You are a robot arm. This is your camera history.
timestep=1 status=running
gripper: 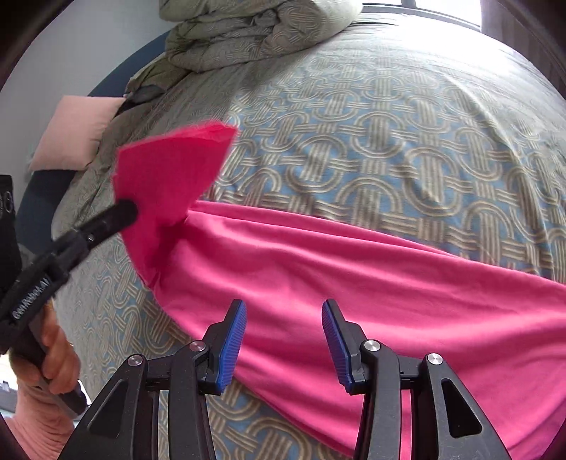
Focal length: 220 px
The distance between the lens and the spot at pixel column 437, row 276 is five inches.
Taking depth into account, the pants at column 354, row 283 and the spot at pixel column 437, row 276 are three inches apart.
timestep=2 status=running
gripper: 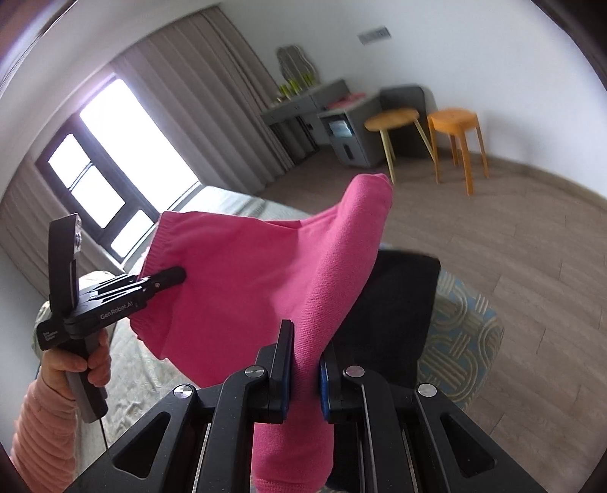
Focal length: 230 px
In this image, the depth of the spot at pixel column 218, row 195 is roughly forty-five inches.
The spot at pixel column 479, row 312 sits nine inches from the camera.
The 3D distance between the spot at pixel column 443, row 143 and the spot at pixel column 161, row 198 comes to one hundred four inches.
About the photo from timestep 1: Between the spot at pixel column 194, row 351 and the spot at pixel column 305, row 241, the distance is five inches.
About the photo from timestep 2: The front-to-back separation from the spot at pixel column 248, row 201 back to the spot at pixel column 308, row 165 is sixty-two inches.
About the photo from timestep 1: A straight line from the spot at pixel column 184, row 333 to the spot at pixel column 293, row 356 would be five inches long.
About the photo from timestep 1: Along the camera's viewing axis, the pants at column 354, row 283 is six inches out.
